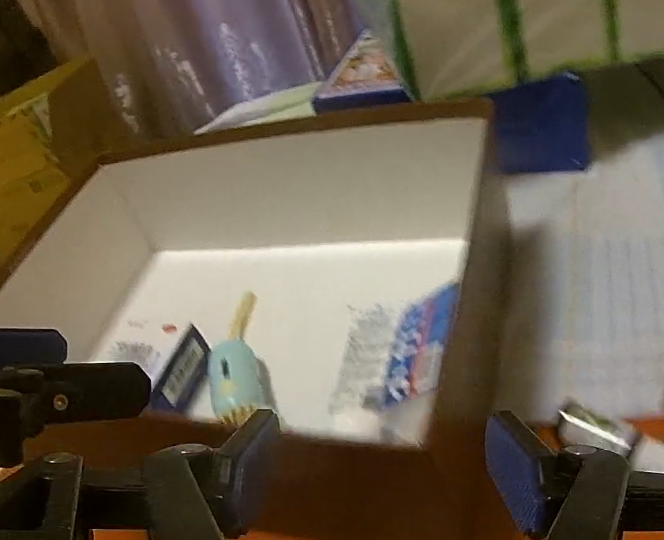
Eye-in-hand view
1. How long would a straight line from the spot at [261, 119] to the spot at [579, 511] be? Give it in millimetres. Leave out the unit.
690
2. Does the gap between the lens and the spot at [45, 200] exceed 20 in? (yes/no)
yes
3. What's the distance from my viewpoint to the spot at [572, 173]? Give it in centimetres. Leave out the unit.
46.0
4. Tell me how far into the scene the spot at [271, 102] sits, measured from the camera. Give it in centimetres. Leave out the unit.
73.9
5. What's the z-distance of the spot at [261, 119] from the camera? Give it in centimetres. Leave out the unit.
71.5
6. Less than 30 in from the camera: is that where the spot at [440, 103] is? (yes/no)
yes
